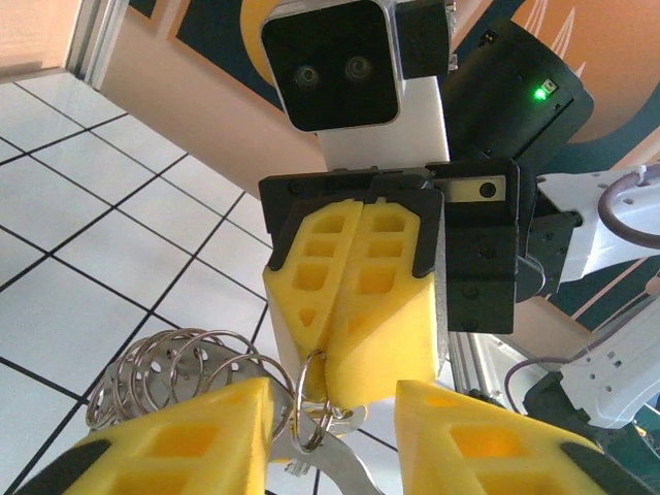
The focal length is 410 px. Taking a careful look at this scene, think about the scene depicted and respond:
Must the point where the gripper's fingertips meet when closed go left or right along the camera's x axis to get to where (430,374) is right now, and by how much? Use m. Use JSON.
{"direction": "right", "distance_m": 0.027}

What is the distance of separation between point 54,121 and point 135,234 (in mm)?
191

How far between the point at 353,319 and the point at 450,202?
79 millimetres

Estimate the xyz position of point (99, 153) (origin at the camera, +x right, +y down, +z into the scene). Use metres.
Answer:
(-0.278, -0.117, 0.492)

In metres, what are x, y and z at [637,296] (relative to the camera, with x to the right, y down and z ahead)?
(0.559, 0.084, 0.729)

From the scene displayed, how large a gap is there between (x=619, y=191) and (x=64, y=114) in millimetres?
584

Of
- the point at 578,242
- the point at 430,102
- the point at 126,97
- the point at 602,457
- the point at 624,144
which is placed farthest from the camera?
the point at 126,97

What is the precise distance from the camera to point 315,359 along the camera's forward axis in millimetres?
98

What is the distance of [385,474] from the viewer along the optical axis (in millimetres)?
395

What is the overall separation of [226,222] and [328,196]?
421 millimetres

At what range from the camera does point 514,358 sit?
2.515 ft

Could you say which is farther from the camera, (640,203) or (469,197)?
(640,203)

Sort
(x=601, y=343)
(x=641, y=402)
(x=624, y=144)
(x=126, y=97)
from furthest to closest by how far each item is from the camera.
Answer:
(x=126, y=97) > (x=624, y=144) > (x=601, y=343) > (x=641, y=402)

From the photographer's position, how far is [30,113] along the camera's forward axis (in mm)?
468

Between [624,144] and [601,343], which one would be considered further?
[624,144]

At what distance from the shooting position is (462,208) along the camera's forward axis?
159 millimetres

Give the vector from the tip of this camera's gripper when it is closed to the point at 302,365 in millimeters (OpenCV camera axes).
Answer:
(-8, -6, 4)

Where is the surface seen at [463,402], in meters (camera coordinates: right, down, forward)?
(0.026, 0.029, 0.077)

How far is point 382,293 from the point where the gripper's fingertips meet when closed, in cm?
2.9

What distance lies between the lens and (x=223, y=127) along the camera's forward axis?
0.666 m

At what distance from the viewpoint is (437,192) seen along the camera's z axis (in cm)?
13.3

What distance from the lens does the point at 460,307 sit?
0.166 metres

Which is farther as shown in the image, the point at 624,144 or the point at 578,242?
the point at 624,144

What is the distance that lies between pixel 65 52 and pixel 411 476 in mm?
742

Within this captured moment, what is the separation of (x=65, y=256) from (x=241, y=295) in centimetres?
17.7

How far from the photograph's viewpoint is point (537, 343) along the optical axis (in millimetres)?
806

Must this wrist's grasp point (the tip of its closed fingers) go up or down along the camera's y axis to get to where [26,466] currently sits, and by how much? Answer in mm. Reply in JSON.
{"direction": "down", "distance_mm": 99}
